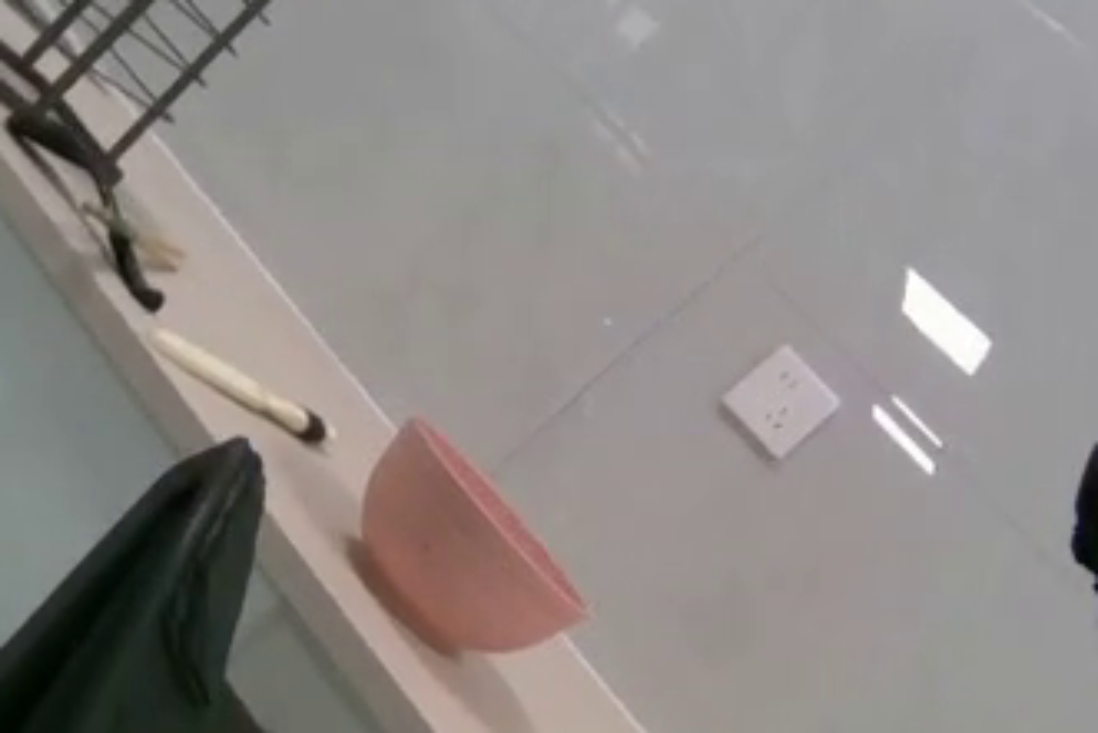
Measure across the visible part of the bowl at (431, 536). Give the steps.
Actual span ≈ 12.8 cm
Edges: (372, 466), (526, 648)
Span in the image = sqrt((526 - 372)^2 + (648 - 466)^2) = 238 px
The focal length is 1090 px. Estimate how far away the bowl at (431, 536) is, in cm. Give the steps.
Distance from the camera = focal length * actual span / span in the image = 1090 * 12.8 / 238 = 58.6 cm
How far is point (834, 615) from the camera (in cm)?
104.1
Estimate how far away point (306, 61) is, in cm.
131.7
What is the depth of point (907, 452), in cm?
105.2
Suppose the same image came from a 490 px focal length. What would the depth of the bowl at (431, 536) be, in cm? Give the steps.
Distance from the camera = focal length * actual span / span in the image = 490 * 12.8 / 238 = 26.4 cm
